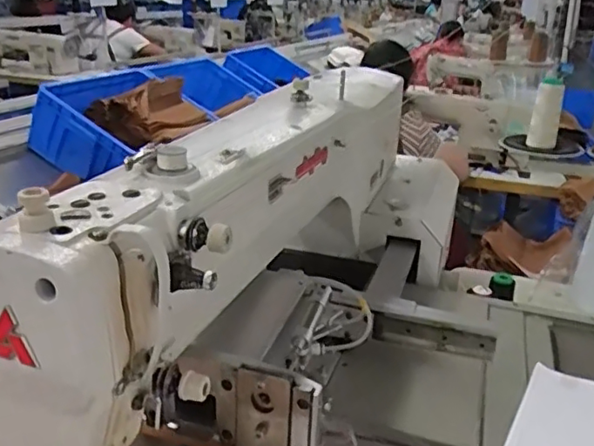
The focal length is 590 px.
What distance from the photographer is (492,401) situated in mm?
643

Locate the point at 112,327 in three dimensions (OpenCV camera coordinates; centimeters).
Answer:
(-10.8, 6.1, 34.9)

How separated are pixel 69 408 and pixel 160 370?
65 millimetres

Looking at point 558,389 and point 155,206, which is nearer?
point 155,206

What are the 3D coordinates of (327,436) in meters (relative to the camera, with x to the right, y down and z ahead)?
(0.036, 0.247, 0.686)

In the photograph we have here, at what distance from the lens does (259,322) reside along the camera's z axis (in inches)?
23.48

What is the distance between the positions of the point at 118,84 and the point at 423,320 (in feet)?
5.018

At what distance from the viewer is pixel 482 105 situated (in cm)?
193.3

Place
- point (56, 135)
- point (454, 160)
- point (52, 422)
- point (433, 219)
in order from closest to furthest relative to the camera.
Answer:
point (52, 422)
point (433, 219)
point (56, 135)
point (454, 160)

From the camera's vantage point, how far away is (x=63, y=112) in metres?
1.651

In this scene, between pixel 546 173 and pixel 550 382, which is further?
pixel 546 173

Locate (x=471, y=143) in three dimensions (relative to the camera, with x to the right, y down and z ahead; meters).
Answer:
(0.575, -0.263, 1.956)

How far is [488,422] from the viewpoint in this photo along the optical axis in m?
0.632

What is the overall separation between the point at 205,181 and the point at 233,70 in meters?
2.381

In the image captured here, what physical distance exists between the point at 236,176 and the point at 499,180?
1559 millimetres

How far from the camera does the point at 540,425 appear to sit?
1.673 ft

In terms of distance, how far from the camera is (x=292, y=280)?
61.3 cm

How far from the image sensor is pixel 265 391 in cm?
46.5

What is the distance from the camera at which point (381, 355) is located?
669mm

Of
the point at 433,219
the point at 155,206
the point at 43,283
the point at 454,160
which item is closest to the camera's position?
the point at 43,283

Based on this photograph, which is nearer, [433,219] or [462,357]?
[462,357]

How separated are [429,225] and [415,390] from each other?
0.306m

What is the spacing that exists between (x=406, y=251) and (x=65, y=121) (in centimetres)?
117.4
